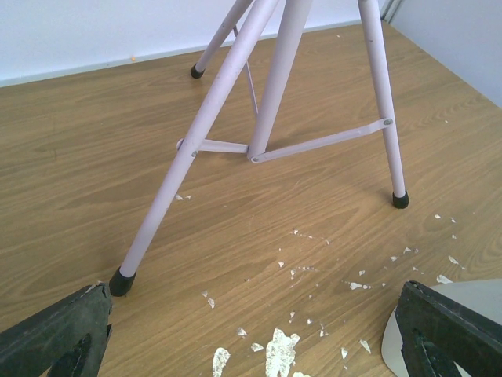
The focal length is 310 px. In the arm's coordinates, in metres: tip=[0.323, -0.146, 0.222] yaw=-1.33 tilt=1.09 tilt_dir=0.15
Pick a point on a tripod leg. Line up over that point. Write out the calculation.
Tripod leg: at (121, 283)
Spot straight below the gripper: (209, 375)
Offset right in the image: about -0.084 m
Offset up in the image: about 0.068 m
Image right, in the arm's axes = (cos(yaw), sin(yaw)) = (cos(-1.33), sin(-1.33)) = (0.238, -0.971)
Image up, in the arm's axes = (-sin(yaw), cos(yaw)) = (0.971, 0.238)
Move = offset right * image right + offset up * image up = -0.084 * (0.238, -0.971) + 0.068 * (0.971, 0.238) = (0.046, 0.098) m
Goal = tip + move = (0.323, -0.146) + (0.046, 0.098) = (0.369, -0.048) m
Distance to move = sqrt(0.046^2 + 0.098^2) = 0.108 m
Lined up to begin with (within 0.02 m)? 0.108 >= 0.02, so no
